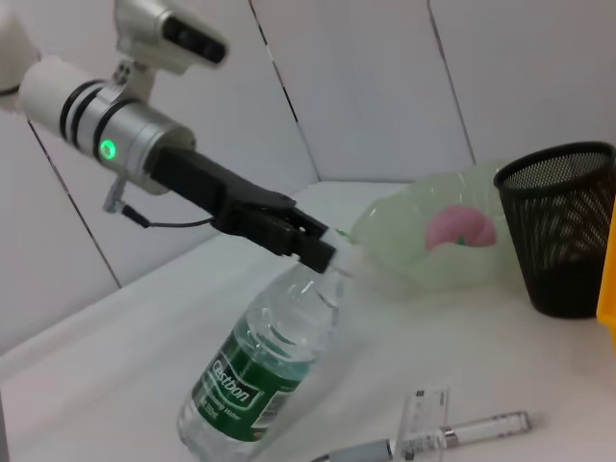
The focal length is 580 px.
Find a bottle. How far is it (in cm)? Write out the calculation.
Pixel: (274, 344)
Edges: (230, 335), (298, 383)
Size in pixels = √((298 − 230)² + (383 − 335)²) = 83 px
Actual size ≈ 5.5 cm
Distance from the camera = focal length × actual size ÷ size in pixels = 580 × 5.5 ÷ 83 = 38.4 cm
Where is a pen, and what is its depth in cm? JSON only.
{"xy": [503, 425], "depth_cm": 34.6}
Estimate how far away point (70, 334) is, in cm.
81.9
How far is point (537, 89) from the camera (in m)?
0.618
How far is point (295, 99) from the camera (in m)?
1.032
